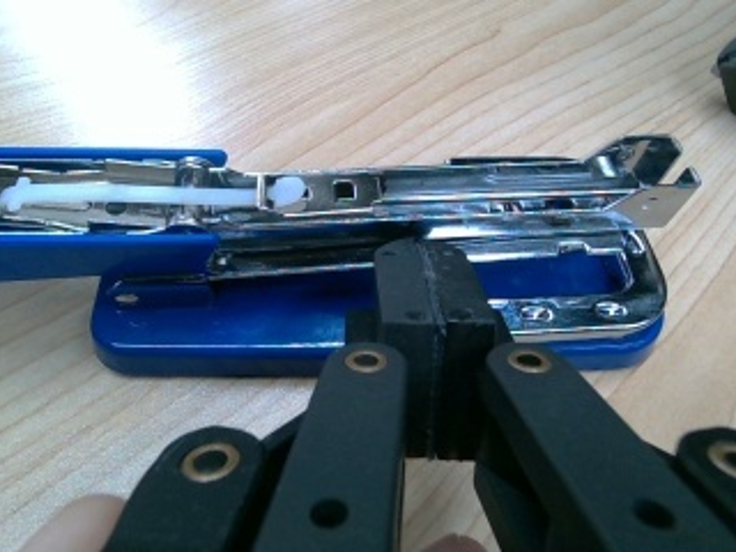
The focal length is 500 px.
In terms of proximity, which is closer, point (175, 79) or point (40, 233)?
point (40, 233)

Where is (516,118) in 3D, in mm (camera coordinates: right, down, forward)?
(51, -54, 172)

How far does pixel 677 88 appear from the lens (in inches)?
7.50

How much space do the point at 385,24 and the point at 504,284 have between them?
0.446ft

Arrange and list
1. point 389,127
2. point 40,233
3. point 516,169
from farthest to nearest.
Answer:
point 389,127, point 516,169, point 40,233

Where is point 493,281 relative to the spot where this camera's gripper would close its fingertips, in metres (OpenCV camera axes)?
(0.019, -0.005, 0.002)

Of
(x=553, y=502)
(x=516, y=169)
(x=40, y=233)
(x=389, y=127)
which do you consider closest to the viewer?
(x=553, y=502)

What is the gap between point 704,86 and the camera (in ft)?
0.632

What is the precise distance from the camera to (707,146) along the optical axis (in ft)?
0.565

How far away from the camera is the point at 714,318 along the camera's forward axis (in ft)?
0.429

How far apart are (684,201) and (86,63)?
0.614ft

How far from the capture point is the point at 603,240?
0.382ft

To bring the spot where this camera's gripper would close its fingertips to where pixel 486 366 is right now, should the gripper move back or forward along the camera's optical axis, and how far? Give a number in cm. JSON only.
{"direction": "back", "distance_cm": 4.4}

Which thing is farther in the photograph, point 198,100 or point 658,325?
point 198,100

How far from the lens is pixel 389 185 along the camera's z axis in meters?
0.106

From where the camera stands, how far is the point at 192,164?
0.103 m

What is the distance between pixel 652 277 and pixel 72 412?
0.132 meters

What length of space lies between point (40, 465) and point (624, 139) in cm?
14.1

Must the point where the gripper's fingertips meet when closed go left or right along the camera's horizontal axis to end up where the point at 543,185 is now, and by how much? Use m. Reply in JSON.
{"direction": "right", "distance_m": 0.029}

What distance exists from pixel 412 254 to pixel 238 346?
43mm

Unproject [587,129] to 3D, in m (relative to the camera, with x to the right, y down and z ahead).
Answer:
(0.076, -0.050, 0.172)

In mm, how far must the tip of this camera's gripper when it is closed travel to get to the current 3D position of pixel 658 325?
58

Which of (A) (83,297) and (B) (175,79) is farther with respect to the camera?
(B) (175,79)

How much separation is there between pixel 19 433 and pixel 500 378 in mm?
98

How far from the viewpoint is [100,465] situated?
0.323 ft

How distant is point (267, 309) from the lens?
11.0 centimetres

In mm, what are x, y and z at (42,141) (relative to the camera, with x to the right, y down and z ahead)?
(-98, -41, 148)
